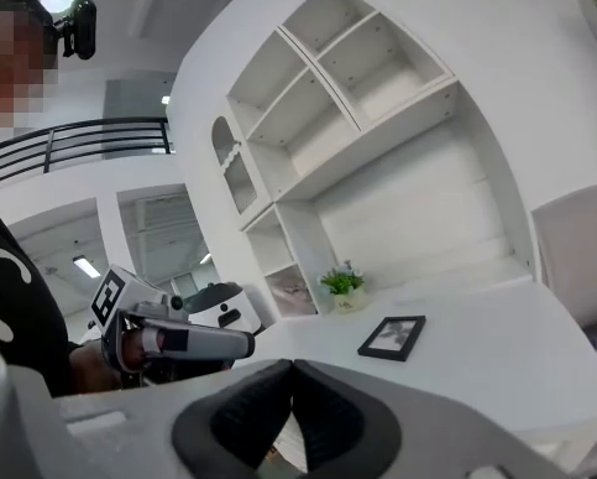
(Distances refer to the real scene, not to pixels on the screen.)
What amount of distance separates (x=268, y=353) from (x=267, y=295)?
2.573 ft

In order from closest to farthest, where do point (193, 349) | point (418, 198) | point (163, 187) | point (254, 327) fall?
point (193, 349) → point (418, 198) → point (254, 327) → point (163, 187)

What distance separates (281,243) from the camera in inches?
42.25

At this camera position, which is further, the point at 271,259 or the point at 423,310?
the point at 271,259

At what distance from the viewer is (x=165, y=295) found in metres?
0.194

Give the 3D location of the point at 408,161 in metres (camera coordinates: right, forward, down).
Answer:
(0.414, 0.643, -0.305)

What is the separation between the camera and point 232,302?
115.6 centimetres

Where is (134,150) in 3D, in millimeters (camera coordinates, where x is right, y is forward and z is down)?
(-2181, 1950, -1289)

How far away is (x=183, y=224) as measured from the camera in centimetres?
319.9

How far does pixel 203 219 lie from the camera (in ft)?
5.955

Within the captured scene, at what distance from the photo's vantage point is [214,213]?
1.624m

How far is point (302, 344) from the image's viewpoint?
21.35 inches

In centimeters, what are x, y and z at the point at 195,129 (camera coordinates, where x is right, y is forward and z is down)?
(-98.8, 160.7, -111.4)

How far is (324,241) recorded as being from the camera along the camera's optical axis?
0.900 m

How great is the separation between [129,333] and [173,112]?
2926mm

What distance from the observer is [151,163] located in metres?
1.816

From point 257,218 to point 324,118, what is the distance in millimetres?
561

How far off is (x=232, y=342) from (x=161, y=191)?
2.475 meters

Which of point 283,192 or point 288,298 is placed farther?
point 288,298

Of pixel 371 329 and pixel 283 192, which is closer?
pixel 371 329

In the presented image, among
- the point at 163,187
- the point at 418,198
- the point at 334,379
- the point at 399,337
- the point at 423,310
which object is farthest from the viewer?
the point at 163,187

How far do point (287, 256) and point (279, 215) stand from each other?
0.364 m

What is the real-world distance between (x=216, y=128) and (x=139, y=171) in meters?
1.545
